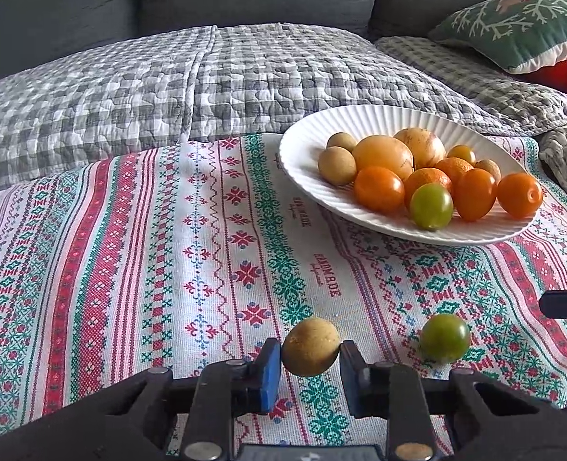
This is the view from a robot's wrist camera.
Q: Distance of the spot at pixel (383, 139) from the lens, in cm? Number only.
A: 25.5
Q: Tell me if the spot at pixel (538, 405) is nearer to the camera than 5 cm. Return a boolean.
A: False
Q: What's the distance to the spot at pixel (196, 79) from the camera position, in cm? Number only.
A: 36.6
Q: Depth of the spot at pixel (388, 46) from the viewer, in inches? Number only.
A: 27.8
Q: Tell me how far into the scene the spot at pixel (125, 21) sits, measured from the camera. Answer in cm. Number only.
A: 68.9
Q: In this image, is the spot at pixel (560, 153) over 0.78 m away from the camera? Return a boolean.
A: False
